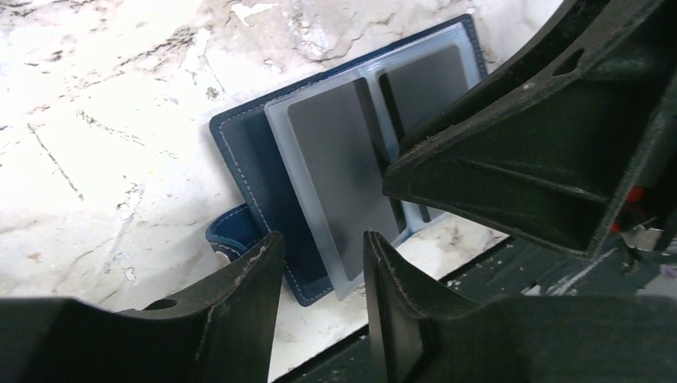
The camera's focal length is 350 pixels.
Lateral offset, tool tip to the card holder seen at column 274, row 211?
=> 0.9 inches to the left
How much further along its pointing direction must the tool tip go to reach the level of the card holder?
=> Approx. 0.6 inches
